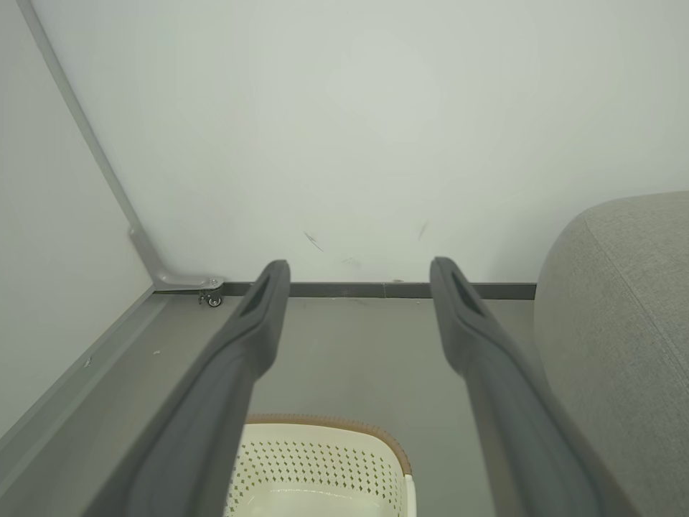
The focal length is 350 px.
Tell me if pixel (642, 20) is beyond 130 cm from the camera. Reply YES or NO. NO
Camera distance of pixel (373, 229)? 86 cm
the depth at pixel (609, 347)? 36 cm
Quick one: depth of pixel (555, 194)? 72 cm
